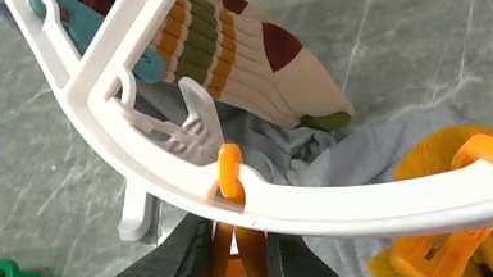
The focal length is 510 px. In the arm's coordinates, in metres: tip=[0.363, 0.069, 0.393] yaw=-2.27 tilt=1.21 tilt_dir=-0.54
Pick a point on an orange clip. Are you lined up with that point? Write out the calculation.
Orange clip: at (238, 275)
Spot straight below the gripper: (240, 213)
Gap right in the picture ≈ 0.006 m
Gap up in the picture ≈ -0.018 m
Picture right, in the arm's axes = (cos(yaw), sin(yaw)) = (cos(-2.27), sin(-2.27)) = (-0.644, -0.765)
Picture up, in the arm's axes = (-sin(yaw), cos(yaw)) = (0.765, -0.644)
Move = gap right * picture right + gap up * picture up = 0.006 * (-0.644, -0.765) + (-0.018) * (0.765, -0.644) = (-0.018, 0.007) m
Goal = tip + move = (0.363, 0.069) + (-0.018, 0.007) = (0.345, 0.076) m
Distance to move = sqrt((-0.018)^2 + 0.007^2) = 0.019 m
Lined up (within 0.02 m)? 0.019 < 0.02, so yes
